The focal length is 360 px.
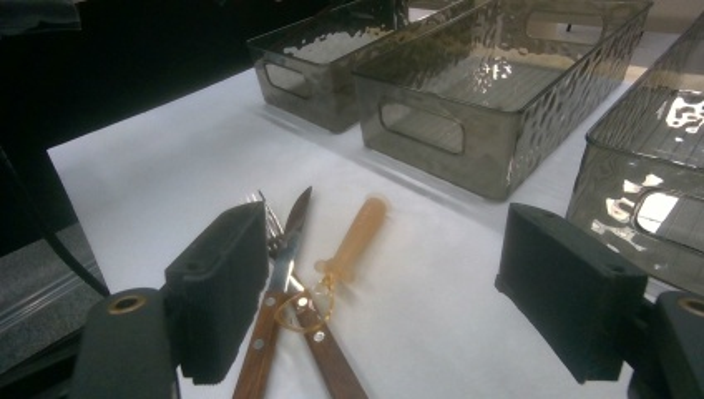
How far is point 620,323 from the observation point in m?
0.07

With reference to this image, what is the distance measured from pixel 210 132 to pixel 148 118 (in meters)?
0.12

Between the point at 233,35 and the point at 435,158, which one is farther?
the point at 233,35

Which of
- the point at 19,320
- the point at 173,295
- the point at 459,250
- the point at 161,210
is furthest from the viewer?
the point at 19,320

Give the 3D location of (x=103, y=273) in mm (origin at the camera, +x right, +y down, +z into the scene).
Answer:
(-193, 58, 280)

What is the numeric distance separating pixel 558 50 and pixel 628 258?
1.008 ft

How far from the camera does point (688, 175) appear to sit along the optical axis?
0.17 metres

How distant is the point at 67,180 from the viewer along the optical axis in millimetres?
397

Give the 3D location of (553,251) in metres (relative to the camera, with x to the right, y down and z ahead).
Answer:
(0.044, 0.011, 0.079)

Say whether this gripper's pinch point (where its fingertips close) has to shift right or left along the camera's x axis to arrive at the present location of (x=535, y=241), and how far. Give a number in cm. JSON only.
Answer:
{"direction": "right", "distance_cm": 3.4}

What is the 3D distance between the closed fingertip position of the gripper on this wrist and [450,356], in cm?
12.2

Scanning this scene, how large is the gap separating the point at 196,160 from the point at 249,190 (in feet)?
0.32

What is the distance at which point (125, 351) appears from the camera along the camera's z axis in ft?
0.17

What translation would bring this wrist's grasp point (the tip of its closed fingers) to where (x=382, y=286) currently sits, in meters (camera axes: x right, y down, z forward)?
(0.011, 0.050, 0.122)

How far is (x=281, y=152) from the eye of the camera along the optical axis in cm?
37.8

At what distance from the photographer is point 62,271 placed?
1.19m

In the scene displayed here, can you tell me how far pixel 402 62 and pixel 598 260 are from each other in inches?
12.72

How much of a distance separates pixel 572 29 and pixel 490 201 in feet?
0.88

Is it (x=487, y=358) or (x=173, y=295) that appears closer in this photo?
(x=173, y=295)

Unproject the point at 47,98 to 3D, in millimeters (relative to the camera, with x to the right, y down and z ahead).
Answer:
(-707, -234, 834)

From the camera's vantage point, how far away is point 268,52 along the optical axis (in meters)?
0.40

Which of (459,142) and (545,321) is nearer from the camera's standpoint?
(545,321)

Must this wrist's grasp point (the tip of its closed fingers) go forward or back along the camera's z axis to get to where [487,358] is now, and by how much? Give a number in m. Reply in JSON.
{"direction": "forward", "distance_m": 0.078}

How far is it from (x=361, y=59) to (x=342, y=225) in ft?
0.59

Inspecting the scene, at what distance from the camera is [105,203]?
35.2cm

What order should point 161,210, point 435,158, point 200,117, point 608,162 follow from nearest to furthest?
point 608,162 → point 435,158 → point 161,210 → point 200,117

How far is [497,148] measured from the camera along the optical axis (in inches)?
9.67
